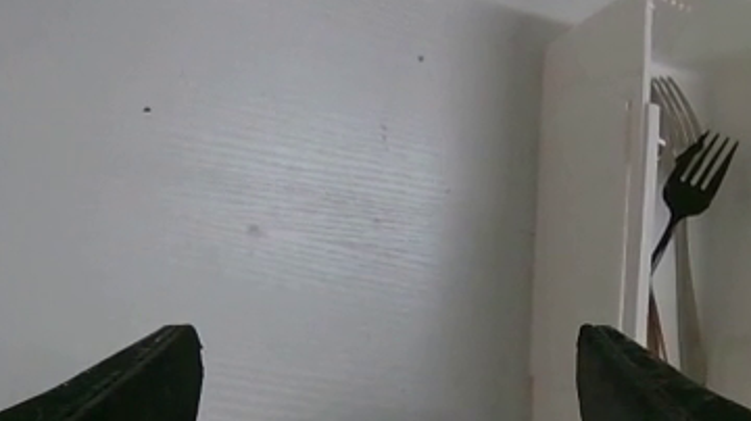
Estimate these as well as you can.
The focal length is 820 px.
fingertips → the dark fork at (697, 180): 0.35 meters
